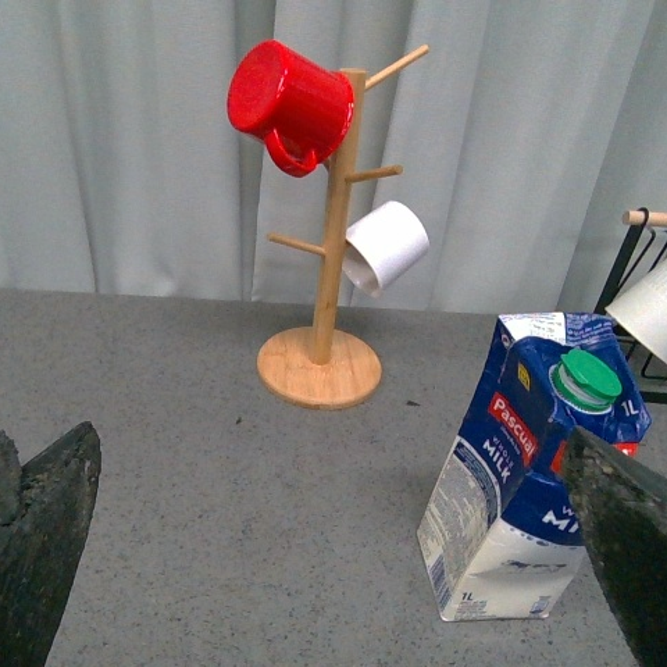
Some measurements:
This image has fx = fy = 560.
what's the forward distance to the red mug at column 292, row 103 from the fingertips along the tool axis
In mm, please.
330
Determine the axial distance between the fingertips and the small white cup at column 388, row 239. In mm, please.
398
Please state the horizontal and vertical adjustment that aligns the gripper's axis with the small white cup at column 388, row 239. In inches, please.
right: 3.7, down: 4.0
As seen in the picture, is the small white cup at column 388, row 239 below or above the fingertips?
above
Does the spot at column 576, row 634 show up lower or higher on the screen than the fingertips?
lower
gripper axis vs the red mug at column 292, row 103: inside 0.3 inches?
no
